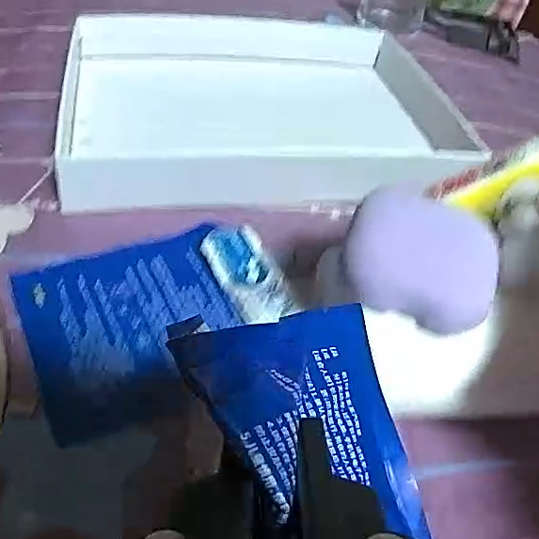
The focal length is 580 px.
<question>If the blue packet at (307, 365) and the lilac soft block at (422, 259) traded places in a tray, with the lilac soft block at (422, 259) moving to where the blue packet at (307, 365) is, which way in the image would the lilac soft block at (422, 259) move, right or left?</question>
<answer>left</answer>
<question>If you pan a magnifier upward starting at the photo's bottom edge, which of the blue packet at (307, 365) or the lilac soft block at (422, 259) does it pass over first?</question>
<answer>the blue packet</answer>
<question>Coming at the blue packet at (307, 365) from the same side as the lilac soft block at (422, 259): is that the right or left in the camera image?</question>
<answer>right</answer>
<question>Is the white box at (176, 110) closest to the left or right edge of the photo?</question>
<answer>left</answer>
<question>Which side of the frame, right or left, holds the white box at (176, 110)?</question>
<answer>left</answer>
